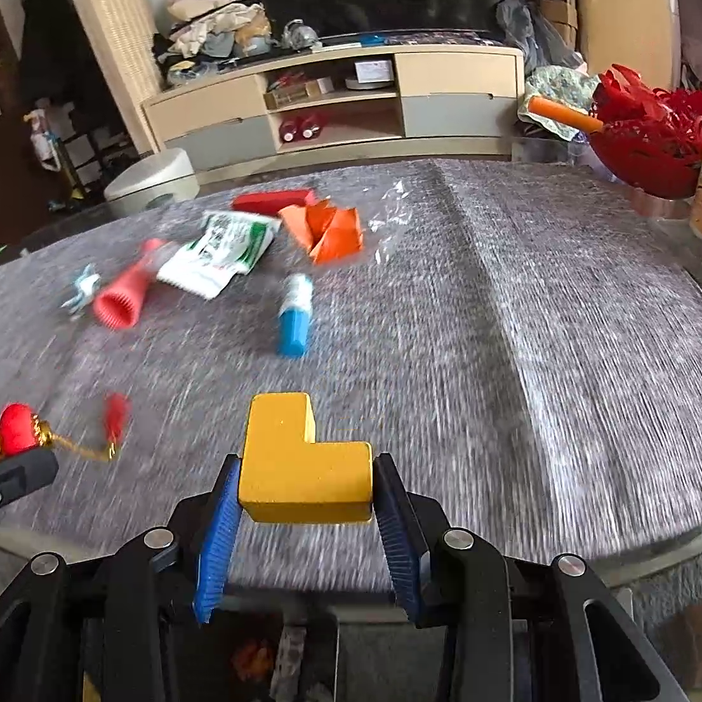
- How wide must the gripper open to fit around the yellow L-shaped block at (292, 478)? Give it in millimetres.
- 38 mm
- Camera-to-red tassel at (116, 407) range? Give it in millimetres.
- 231 mm
